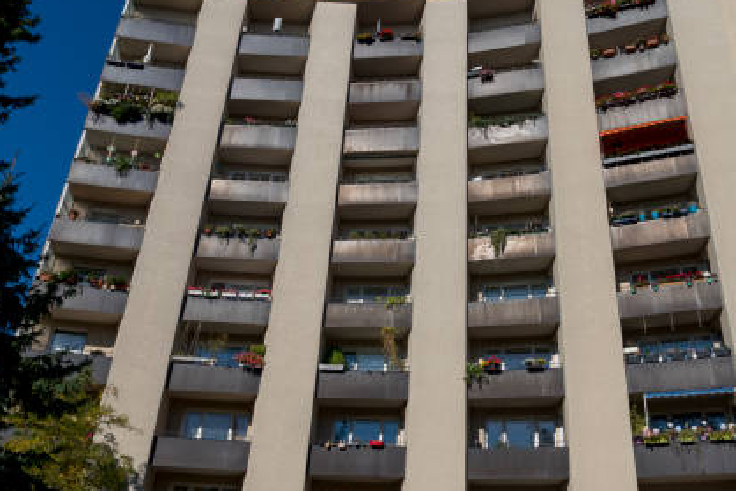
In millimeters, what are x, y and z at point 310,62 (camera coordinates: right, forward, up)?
(-3012, 35840, 9703)

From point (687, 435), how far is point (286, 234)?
17971 millimetres

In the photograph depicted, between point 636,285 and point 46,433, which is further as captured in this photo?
point 636,285

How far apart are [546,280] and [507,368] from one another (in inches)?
200

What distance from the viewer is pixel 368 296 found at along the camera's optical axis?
103 feet

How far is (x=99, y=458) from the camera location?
22582mm

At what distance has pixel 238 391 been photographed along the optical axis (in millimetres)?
26983

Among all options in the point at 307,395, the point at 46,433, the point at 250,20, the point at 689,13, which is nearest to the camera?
the point at 46,433

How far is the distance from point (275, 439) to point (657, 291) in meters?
15.8

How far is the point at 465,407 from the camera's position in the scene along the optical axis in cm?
2559

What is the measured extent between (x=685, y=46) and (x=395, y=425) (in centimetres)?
2174

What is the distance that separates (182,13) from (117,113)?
9411 millimetres

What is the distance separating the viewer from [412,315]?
92.1 ft

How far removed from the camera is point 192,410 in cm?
2828

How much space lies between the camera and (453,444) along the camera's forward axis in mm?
24873

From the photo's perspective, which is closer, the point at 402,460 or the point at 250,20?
the point at 402,460

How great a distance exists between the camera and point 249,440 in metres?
26.2

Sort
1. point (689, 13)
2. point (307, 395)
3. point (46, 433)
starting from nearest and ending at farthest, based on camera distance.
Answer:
point (46, 433) < point (307, 395) < point (689, 13)

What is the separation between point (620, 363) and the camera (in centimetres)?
2481

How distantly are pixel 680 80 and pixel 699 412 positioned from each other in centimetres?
1498

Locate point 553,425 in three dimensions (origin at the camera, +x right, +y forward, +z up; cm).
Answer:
(734, 2644, -709)

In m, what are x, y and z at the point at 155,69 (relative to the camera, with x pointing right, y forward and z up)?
(-11.10, 35.91, 9.24)

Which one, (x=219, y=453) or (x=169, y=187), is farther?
(x=169, y=187)
